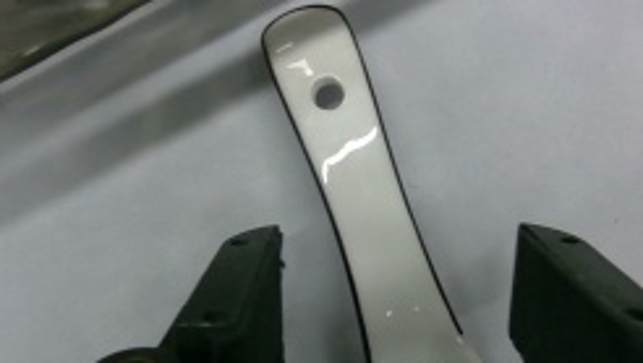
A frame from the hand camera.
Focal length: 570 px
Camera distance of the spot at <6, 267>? I'd estimate 11.4 cm.
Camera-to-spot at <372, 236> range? 10.6 cm from the camera.
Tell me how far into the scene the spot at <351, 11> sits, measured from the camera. Looks like 11.9 cm.
